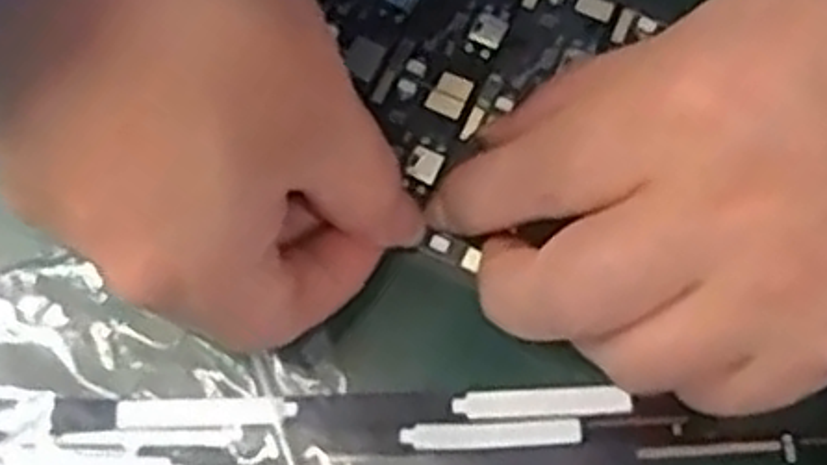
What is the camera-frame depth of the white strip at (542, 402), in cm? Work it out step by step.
Opposite edges: (451, 405), (633, 400)
Actual span parallel to the image plane ≈ 3.9 cm
Span in the image = √((633 − 451)² + (405 − 400)²) = 182 px
Focal length ≈ 1160 px
Distance from the camera = focal length × actual span / span in the image = 1160 × 3.9 / 182 = 24.9 cm
